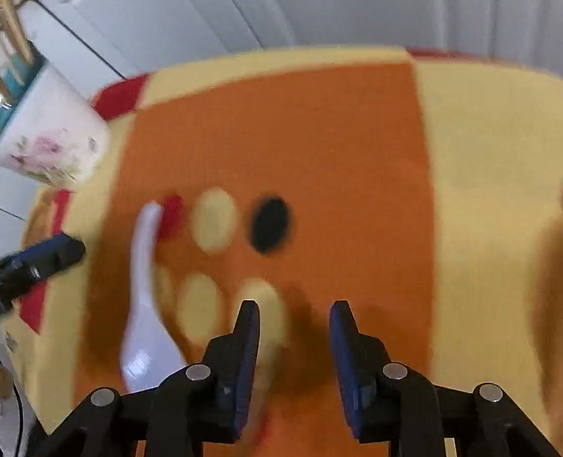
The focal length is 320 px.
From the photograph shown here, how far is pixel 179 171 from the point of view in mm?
228

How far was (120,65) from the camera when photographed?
0.714 m

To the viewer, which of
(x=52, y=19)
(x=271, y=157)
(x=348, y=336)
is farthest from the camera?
(x=52, y=19)

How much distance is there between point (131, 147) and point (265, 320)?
212 mm

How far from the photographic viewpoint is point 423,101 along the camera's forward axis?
168 millimetres

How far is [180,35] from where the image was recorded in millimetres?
581

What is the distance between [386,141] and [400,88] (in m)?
0.043

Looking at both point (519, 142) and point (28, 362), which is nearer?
point (519, 142)

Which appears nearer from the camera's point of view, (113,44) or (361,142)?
(361,142)

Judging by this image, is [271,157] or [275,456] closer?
[275,456]

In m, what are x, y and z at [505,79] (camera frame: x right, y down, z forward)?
(0.141, -0.095, 0.150)

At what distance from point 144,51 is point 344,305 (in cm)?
79.3

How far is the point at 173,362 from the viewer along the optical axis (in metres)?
0.162

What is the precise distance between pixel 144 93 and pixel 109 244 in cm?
17.2

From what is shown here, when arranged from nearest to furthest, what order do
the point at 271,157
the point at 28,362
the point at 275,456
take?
the point at 275,456, the point at 271,157, the point at 28,362

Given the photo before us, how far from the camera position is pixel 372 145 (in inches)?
6.77

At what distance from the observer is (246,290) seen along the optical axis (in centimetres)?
17.2

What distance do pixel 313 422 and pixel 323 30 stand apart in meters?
0.593

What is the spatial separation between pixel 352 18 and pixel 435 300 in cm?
51.7

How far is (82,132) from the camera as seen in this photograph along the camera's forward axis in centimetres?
25.8

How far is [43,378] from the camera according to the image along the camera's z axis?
225 mm

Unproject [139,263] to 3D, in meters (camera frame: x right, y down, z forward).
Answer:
(-0.094, 0.023, 0.194)

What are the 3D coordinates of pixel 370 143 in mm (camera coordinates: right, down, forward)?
(50, -49, 173)
